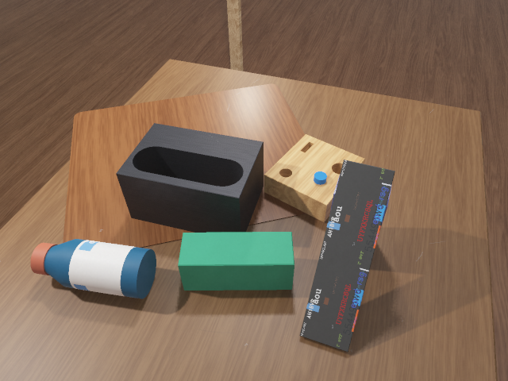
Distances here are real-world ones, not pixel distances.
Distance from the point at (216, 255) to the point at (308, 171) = 0.159 m
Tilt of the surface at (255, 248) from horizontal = 0 deg
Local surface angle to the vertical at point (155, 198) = 0 deg
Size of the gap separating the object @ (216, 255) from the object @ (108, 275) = 0.028 m
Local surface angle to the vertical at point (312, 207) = 0 deg
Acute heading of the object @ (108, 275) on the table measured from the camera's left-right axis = 10 deg
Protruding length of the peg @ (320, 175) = 0.007 m
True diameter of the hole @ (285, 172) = 0.015 m
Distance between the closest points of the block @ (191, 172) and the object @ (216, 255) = 0.018 m
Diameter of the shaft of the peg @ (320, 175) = 0.014 m
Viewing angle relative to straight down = 44 deg
